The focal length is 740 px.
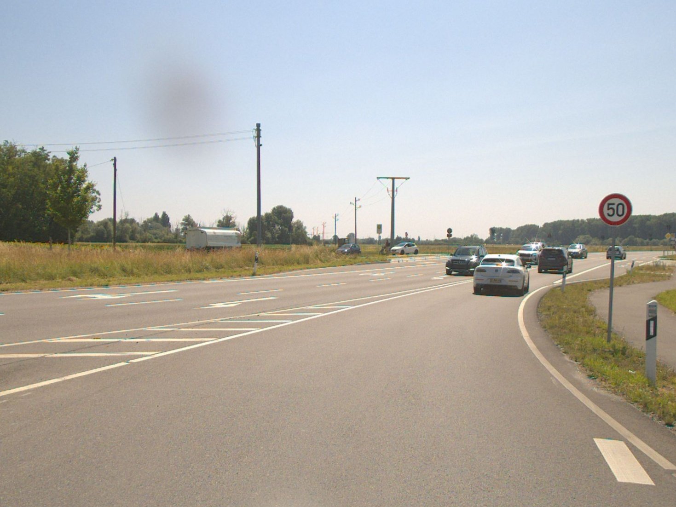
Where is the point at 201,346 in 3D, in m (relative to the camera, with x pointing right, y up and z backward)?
(-2.06, -1.34, -11.13)

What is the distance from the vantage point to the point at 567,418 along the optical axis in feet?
24.1

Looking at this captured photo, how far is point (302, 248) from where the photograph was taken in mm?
51999

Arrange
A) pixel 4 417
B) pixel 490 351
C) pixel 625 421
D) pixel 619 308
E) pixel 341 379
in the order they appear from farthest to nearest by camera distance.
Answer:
pixel 619 308, pixel 490 351, pixel 341 379, pixel 625 421, pixel 4 417

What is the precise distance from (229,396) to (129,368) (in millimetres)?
2041

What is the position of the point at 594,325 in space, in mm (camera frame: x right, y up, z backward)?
(6181, -1649, -18125)

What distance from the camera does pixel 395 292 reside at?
85.8ft

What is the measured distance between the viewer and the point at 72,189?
107 feet

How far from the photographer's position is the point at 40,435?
19.2ft

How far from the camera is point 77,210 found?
32.4 m

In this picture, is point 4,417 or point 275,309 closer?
point 4,417

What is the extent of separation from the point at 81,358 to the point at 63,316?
5.42 meters

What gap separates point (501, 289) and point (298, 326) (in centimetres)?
1409

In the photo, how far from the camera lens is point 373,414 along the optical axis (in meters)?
7.09

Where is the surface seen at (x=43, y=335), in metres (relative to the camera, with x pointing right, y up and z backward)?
(-4.65, -1.23, -11.59)

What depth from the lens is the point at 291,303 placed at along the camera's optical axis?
65.3ft

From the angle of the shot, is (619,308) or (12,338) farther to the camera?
(619,308)

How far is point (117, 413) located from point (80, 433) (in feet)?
2.31

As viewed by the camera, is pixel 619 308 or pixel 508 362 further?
pixel 619 308

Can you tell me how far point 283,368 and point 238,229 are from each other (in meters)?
60.7

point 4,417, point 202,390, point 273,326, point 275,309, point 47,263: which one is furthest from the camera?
point 47,263

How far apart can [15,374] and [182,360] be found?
2.15 metres

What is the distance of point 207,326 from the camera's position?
13.9m
